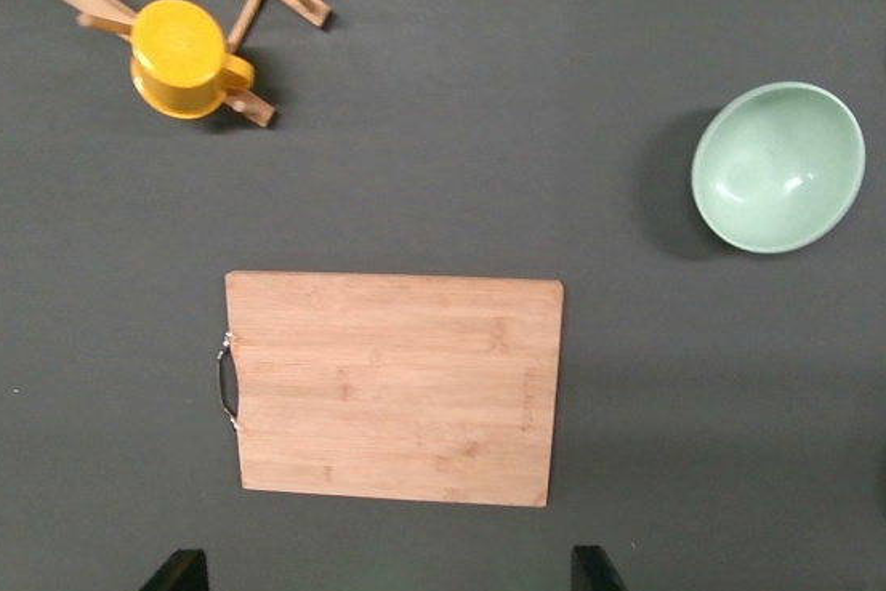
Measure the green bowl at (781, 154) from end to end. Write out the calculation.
Physical span ≈ 13.6 cm
Opposite edges: (722, 110), (835, 224)
Apparent span = √((835 − 722)² + (224 − 110)²) = 161 px
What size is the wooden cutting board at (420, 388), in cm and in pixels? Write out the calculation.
Physical span ≈ 32.8 cm
Opposite edges: (237, 381), (555, 394)
Apparent span = √((555 − 237)² + (394 − 381)²) = 318 px
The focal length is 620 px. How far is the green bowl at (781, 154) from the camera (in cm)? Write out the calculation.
Distance from the camera = focal length × physical span ÷ apparent span = 620 × 13.6 ÷ 161 = 52.4 cm
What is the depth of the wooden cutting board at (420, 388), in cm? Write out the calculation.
Distance from the camera = focal length × physical span ÷ apparent span = 620 × 32.8 ÷ 318 = 63.9 cm
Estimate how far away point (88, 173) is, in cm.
61.1
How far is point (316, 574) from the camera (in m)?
0.72
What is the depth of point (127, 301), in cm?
64.4
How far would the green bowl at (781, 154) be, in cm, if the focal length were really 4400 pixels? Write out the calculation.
Distance from the camera = focal length × physical span ÷ apparent span = 4400 × 13.6 ÷ 161 = 371.7 cm
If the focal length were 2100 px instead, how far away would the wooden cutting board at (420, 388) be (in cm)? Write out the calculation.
Distance from the camera = focal length × physical span ÷ apparent span = 2100 × 32.8 ÷ 318 = 216.6 cm
